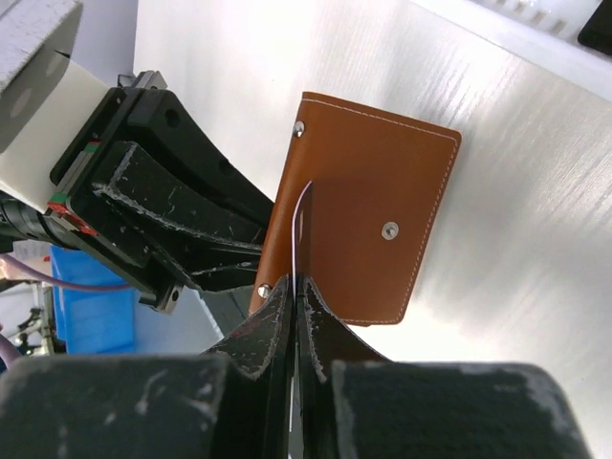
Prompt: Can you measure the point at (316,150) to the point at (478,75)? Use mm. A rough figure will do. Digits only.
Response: 87

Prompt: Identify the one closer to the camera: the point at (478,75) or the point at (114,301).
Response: point at (478,75)

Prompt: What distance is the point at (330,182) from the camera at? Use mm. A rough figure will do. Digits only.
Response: 163

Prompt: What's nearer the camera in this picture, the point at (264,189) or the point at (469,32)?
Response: point at (469,32)

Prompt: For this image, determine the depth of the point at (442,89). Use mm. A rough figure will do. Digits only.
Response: 189

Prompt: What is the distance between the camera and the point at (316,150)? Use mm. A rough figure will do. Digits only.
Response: 158

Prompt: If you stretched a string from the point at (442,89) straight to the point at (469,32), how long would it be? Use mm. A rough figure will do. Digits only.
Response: 27

